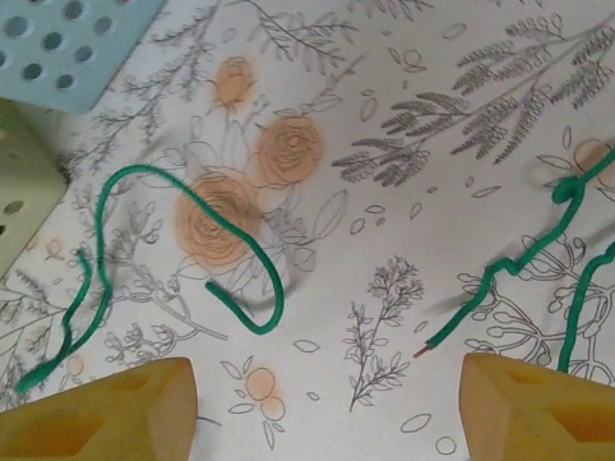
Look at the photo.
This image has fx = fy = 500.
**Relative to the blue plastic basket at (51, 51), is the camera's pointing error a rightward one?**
yes

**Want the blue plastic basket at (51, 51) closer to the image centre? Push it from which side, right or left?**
left

